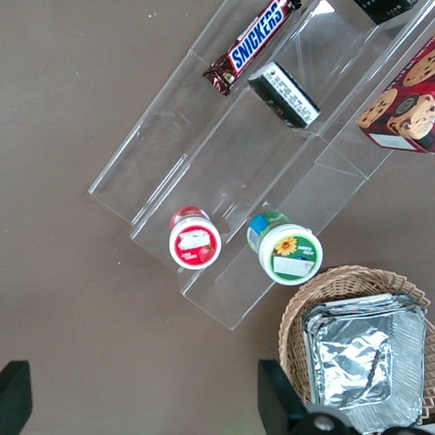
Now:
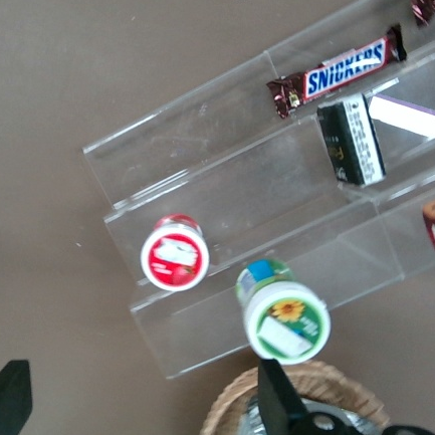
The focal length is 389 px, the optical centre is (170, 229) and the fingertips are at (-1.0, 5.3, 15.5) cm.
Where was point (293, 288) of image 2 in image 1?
[284, 229]
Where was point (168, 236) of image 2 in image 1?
[182, 231]
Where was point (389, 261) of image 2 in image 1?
[353, 171]
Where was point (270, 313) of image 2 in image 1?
[275, 254]
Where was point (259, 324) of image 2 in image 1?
[272, 264]
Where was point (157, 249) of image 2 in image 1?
[179, 244]
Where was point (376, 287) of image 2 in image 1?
[352, 195]
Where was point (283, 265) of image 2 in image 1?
[275, 212]
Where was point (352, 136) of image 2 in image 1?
[281, 95]
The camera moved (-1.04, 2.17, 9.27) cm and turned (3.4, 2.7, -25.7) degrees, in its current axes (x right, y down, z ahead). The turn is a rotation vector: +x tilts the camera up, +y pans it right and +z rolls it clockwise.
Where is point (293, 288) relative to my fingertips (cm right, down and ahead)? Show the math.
Same point in image 1: (284, 229)
Lens distortion: small
With the camera's turn undone = (284, 229) rotated by (-3.4, -2.7, 25.7) degrees = (249, 296)
Shift in x = 249 − 293 = -44 px
Pixels from centre = 249 − 170 = 79 px
Depth = (focal length × move right − pixels from centre × move ahead) / shift = (389 × (-1.04) − 79 × 9.27) / (-44) = (-404.56 − 732.33) / (-44) = -1136.89 / (-44) = 25.8 cm
Right of the camera = (x − centre x) × depth / focal length = (293 − 170) × 25.8 / 389 = 8.2 cm
Down from the camera = (y − centre y) × depth / focal length = (288 − 229) × 25.8 / 389 = 3.9 cm
Offset = (right, down, depth) − fingertips = (8.2, 3.9, 25.8) − (-1.0, 5.3, 15.5) = (9.2, -1.4, 10.3) cm
Between the fingers? no
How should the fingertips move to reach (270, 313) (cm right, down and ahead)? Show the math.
Same point in image 1: (275, 254)
Lens distortion: small
With the camera's turn undone = (275, 254) rotated by (-3.4, -2.7, 25.7) degrees = (231, 315)
Shift in x = 231 − 270 = -39 px
Pixels from centre = 231 − 170 = 61 px
Depth = (focal length × move right − pixels from centre × move ahead) / shift = (389 × (-1.04) − 61 × 9.27) / (-39) = (-404.56 − 565.47) / (-39) = -970.03 / (-39) = 24.9 cm
Right of the camera = (x − centre x) × depth / focal length = (270 − 170) × 24.9 / 389 = 6.4 cm
Down from the camera = (y − centre y) × depth / focal length = (313 − 229) × 24.9 / 389 = 5.4 cm
Offset = (right, down, depth) − fingertips = (6.4, 5.4, 24.9) − (-1.0, 5.3, 15.5) = (7.4, 0.1, 9.4) cm
Between the fingers? no
